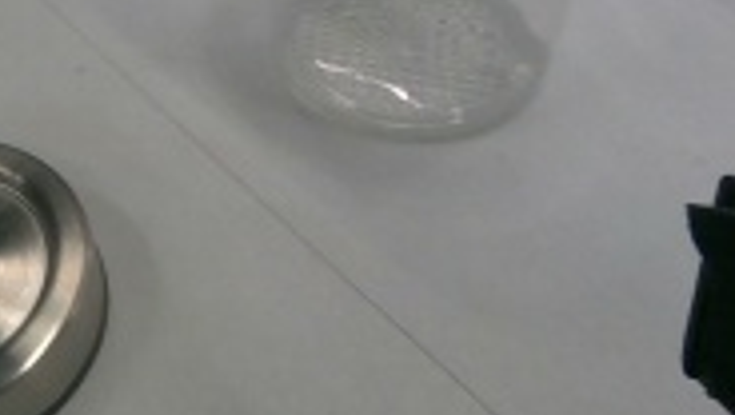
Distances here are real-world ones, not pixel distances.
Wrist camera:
Now find how far the point at x=413, y=341 is from the point at x=573, y=77.
Approximately 94 mm

Tell me if the point at x=669, y=325 is nearer to the camera than 500 mm. True or false?
True

Depth of the point at x=573, y=77 from the viewer?
Approximately 246 mm

Camera distance of the point at x=73, y=301?
Approximately 170 mm

How far back is the point at x=641, y=33 relative to the point at x=413, y=341, as seen by the camera?
Approximately 66 mm

Depth estimate for the point at x=733, y=161, please.
Approximately 232 mm

What depth does the camera see the point at x=513, y=381 at?
Approximately 190 mm

